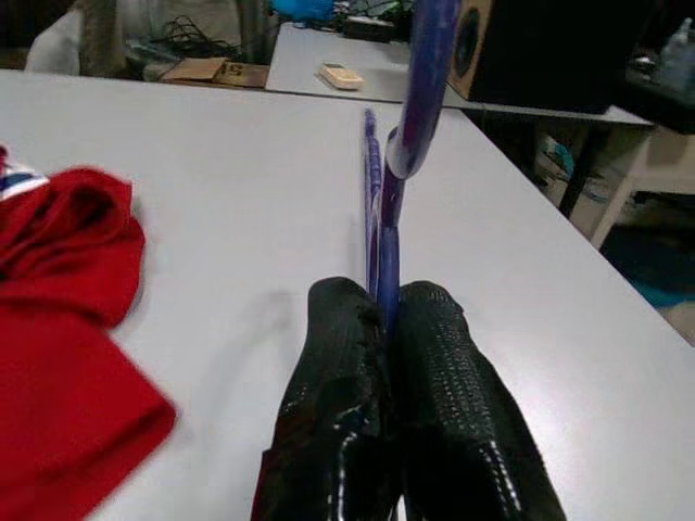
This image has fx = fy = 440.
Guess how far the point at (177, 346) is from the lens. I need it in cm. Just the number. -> 24.1
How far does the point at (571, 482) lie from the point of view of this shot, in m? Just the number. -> 0.208
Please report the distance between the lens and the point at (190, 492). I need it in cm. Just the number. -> 17.9
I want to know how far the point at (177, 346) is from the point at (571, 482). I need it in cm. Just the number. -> 21.1
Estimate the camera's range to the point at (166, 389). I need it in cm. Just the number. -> 21.8
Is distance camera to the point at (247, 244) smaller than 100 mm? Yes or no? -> no
